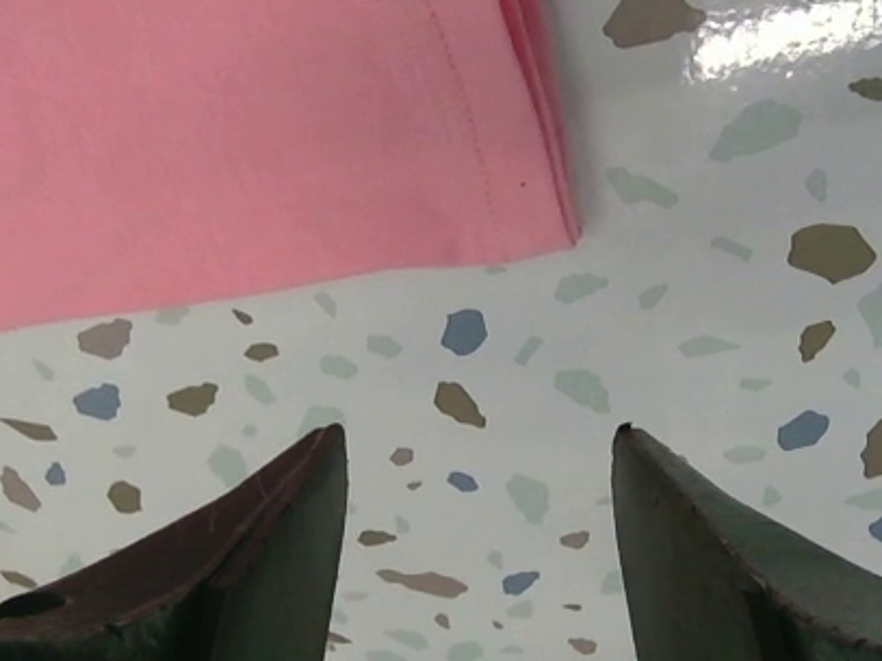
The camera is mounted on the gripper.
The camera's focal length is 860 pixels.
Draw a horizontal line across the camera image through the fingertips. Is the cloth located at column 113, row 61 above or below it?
above

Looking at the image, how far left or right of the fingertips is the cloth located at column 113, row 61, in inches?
left by 3.4 inches

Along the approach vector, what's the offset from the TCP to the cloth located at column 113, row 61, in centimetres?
9.8 centimetres

